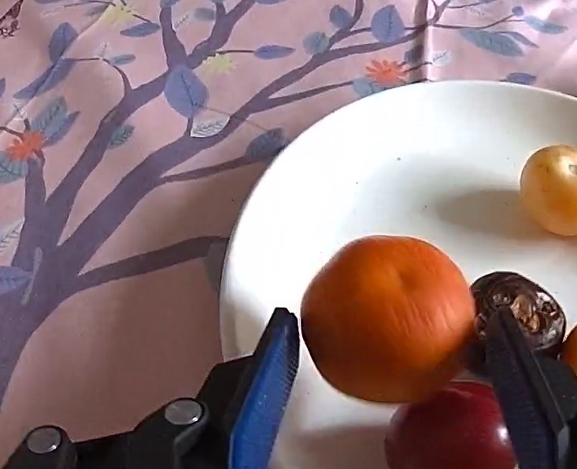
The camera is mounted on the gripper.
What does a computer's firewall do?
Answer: It filters network traffic to block unwanted connections.
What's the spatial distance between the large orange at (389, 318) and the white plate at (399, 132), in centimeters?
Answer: 14.0 cm.
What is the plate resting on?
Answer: The plate is on a pinkish cloth with a tree pattern.
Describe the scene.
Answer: A dark gripper reaches over a white plate holding an orange citrus-like fruit, a shiny dark red round item, a small yellowish round item and a dark brown, wrinkled piece. The plate sits on a pinkish cloth printed with tree branches, leaves and flowers.
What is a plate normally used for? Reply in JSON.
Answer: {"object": "plate", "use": "holding and serving food"}
